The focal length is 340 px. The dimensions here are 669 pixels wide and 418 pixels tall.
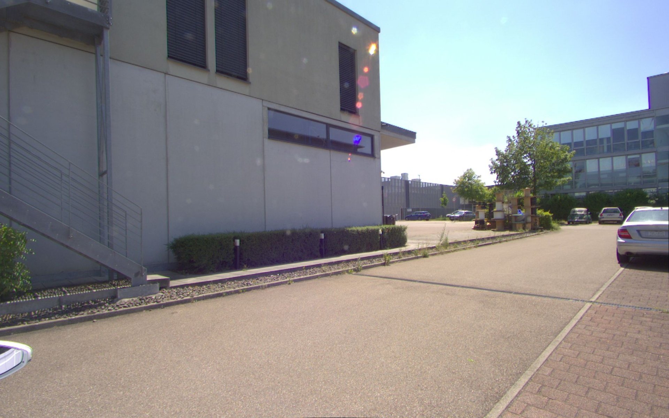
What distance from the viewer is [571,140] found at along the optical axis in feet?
133

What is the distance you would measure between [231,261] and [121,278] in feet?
8.26

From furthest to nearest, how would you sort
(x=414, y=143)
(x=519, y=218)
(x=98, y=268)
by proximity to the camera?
1. (x=519, y=218)
2. (x=414, y=143)
3. (x=98, y=268)

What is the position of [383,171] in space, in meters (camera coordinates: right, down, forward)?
(2.10, -1.85, 14.94)

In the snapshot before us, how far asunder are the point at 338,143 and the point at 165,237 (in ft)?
29.8

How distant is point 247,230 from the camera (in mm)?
10207

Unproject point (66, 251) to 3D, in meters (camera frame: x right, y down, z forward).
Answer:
(-5.64, 0.73, 7.19)

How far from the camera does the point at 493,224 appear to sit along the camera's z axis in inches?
1030

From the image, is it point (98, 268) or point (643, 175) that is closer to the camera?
point (98, 268)

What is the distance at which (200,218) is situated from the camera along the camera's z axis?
30.3 feet

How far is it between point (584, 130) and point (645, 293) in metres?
42.7

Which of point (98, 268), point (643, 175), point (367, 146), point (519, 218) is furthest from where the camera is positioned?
point (643, 175)

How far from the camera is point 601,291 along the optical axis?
6.15 meters

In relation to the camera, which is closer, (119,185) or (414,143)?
(119,185)

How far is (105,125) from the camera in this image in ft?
23.4

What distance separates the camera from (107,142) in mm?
7715

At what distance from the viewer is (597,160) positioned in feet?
128

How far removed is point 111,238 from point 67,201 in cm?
98

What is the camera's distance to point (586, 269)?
8541 mm

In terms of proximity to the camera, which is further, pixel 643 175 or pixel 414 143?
pixel 643 175

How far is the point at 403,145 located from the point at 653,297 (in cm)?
1270

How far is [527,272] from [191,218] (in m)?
8.67

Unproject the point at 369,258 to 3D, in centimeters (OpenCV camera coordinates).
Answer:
(106, 129, 1063)
